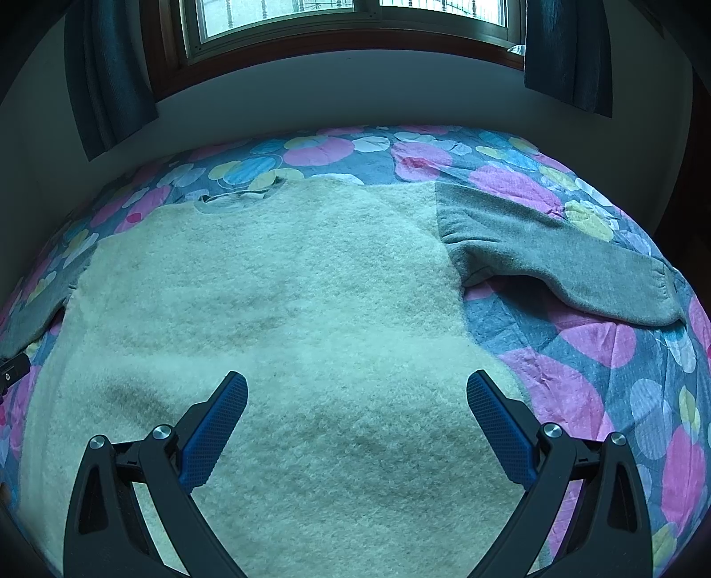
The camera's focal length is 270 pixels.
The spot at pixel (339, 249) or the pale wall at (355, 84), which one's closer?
the spot at pixel (339, 249)

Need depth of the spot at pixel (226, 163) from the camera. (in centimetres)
50.0cm

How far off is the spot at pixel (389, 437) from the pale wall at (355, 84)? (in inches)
30.2in

